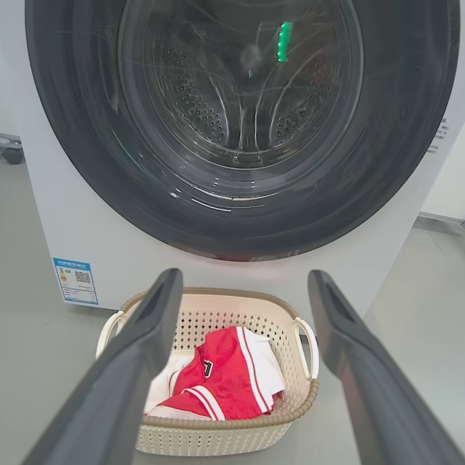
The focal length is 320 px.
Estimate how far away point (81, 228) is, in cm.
51.6
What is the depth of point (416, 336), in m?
0.710
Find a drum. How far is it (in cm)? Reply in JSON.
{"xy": [190, 106], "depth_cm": 43.6}
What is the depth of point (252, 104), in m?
0.434
